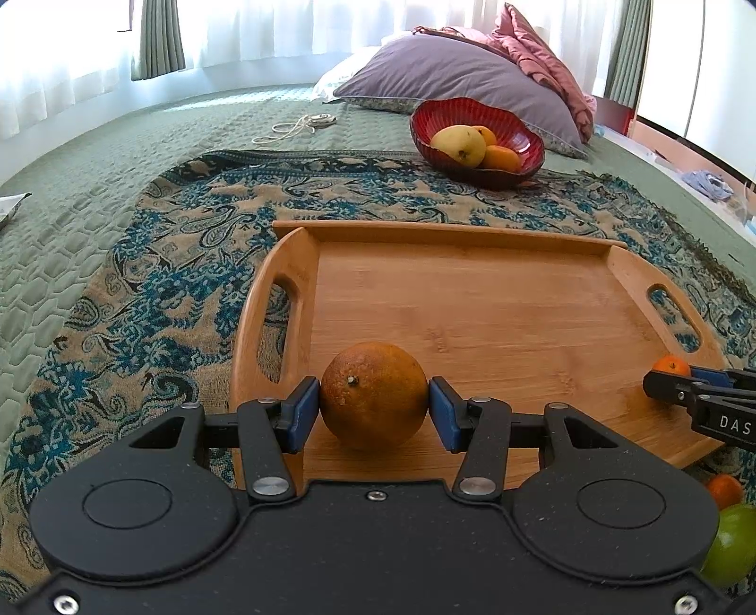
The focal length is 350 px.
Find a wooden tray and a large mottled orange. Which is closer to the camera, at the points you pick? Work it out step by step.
Wooden tray: pixel (473, 303), depth ≈ 25.9 cm
Large mottled orange: pixel (373, 393), depth ≈ 12.9 cm
Comparison: 12.9 < 25.9
Closer: large mottled orange
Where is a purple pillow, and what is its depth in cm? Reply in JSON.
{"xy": [449, 71], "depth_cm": 77.6}
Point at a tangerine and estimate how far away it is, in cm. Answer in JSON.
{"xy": [671, 364], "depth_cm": 18.5}
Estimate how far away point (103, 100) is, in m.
0.920
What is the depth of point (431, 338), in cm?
23.0
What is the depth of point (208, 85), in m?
1.306
